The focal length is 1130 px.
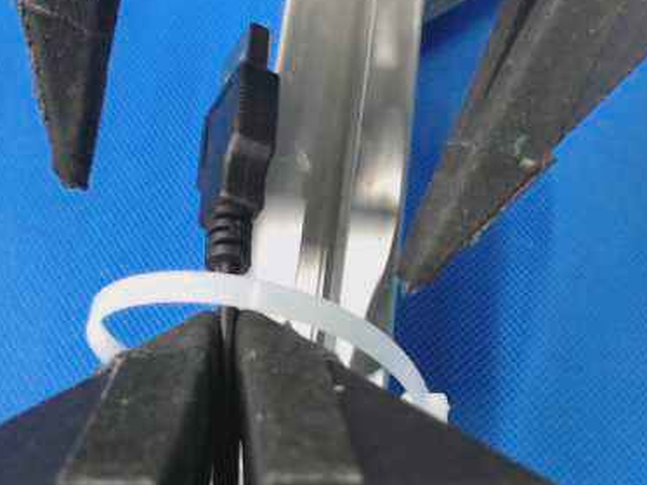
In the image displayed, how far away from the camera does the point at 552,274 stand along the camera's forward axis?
24.7 cm

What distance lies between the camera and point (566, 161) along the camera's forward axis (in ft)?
0.859

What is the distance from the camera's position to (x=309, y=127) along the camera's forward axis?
226 millimetres

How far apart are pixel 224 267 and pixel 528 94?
0.154 feet

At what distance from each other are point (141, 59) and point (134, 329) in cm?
7.2

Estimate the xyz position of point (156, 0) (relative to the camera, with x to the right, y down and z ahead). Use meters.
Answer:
(-0.041, -0.059, 0.278)

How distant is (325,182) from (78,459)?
0.138 meters

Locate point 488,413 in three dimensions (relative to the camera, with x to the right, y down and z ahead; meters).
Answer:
(0.033, 0.035, 0.229)

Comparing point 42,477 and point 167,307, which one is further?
point 167,307

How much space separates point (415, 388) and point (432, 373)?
62mm

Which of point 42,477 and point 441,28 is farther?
point 441,28

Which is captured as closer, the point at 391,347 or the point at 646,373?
the point at 391,347

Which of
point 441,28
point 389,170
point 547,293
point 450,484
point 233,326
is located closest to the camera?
point 450,484

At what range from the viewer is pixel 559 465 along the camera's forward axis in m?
0.225

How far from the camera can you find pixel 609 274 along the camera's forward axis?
9.75 inches

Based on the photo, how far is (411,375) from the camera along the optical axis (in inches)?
6.63

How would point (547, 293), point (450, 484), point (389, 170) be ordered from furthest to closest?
point (547, 293) → point (389, 170) → point (450, 484)

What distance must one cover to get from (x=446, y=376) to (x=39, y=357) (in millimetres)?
84

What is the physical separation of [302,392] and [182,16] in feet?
0.592

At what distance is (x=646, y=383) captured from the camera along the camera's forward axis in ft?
0.772

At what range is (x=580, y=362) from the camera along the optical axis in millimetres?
237

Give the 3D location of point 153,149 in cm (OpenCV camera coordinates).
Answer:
(-3.9, -2.1, 25.6)

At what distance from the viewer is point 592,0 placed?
0.396 feet
